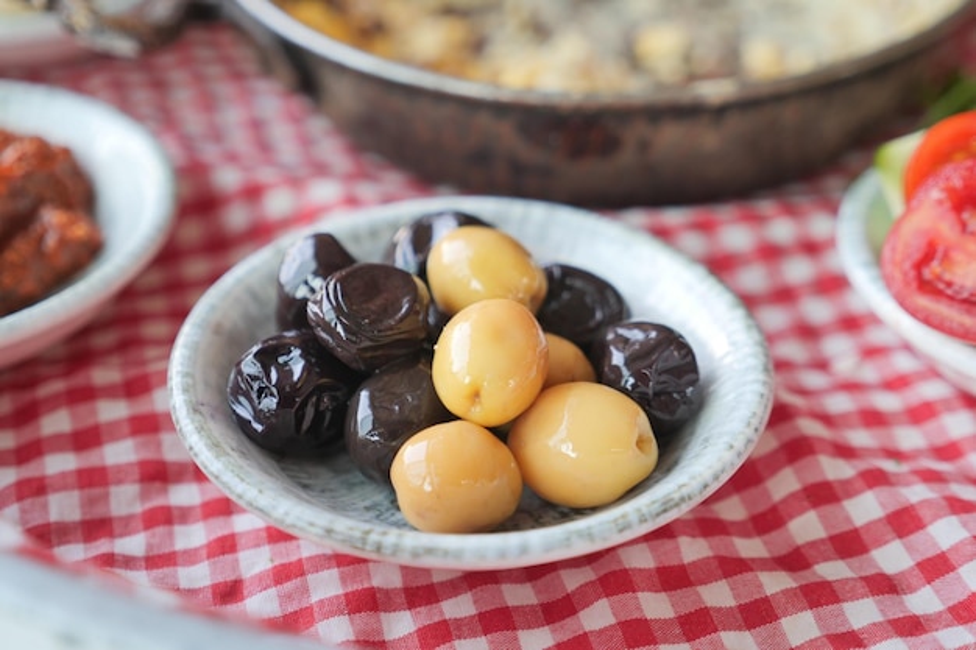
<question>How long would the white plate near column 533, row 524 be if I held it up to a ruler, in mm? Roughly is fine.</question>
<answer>103</answer>
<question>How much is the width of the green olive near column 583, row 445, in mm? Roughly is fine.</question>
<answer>21</answer>
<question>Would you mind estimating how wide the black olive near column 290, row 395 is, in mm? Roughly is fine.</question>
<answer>20</answer>
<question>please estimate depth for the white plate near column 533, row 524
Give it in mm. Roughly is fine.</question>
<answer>255</answer>
